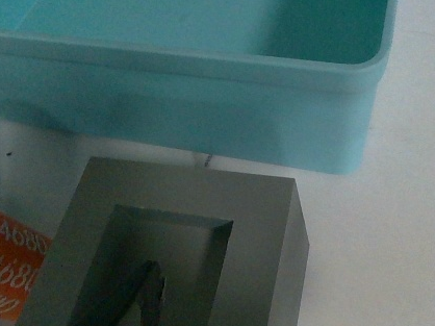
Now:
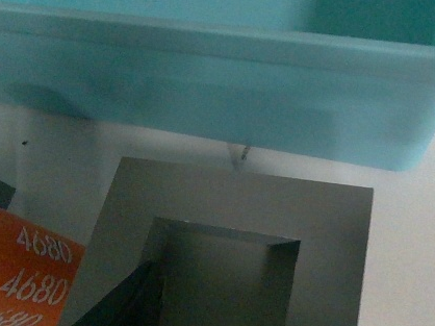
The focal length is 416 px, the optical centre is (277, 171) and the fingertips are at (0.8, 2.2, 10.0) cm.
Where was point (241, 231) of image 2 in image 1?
[187, 215]
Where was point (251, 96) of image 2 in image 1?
[207, 108]
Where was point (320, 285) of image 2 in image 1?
[247, 256]
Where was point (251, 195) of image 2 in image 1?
[196, 185]
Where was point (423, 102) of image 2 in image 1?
[342, 112]
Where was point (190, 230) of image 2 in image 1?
[147, 217]
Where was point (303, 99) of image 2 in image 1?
[250, 110]
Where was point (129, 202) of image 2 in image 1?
[95, 192]
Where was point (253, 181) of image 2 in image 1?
[199, 174]
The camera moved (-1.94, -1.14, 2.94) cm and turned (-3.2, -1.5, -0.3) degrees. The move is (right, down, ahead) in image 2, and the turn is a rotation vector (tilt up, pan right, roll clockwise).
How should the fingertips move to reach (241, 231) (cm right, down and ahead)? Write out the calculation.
Match in image 1: (187, 215)
Lens distortion: small
Corrected for the turn = (187, 215) rotated by (3.2, 1.5, 0.3) degrees = (199, 191)
Disparity in x = 199 - 241 = -42 px
Pixels from centre = 199 - 277 = -78 px
Depth = (focal length × move right - pixels from centre × move ahead) / disparity = (416 × (-1.94) - (-78) × 2.94) / (-42) = (-807.04 - (-229.32)) / (-42) = -577.72 / (-42) = 13.8 cm
Right of the camera = (x - centre x) × depth / focal length = (241 - 277) × 13.8 / 416 = -1.2 cm
Down from the camera = (y - centre y) × depth / focal length = (231 - 171) × 13.8 / 416 = 2.0 cm
Offset = (right, down, depth) - fingertips = (-1.2, 2.0, 13.8) - (0.8, 2.2, 10.0) = (-2.0, -0.2, 3.8) cm
Between the fingers? no
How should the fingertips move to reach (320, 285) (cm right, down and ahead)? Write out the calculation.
Match in image 1: (247, 256)
Lens distortion: small
Corrected for the turn = (247, 256) rotated by (3.2, 1.5, 0.3) degrees = (258, 232)
Disparity in x = 258 - 320 = -62 px
Pixels from centre = 258 - 277 = -19 px
Depth = (focal length × move right - pixels from centre × move ahead) / disparity = (416 × (-1.94) - (-19) × 2.94) / (-62) = (-807.04 - (-55.86)) / (-62) = -751.18 / (-62) = 12.1 cm
Right of the camera = (x - centre x) × depth / focal length = (320 - 277) × 12.1 / 416 = 1.3 cm
Down from the camera = (y - centre y) × depth / focal length = (285 - 171) × 12.1 / 416 = 3.3 cm
Offset = (right, down, depth) - fingertips = (1.3, 3.3, 12.1) - (0.8, 2.2, 10.0) = (0.5, 1.1, 2.1) cm
Between the fingers? no
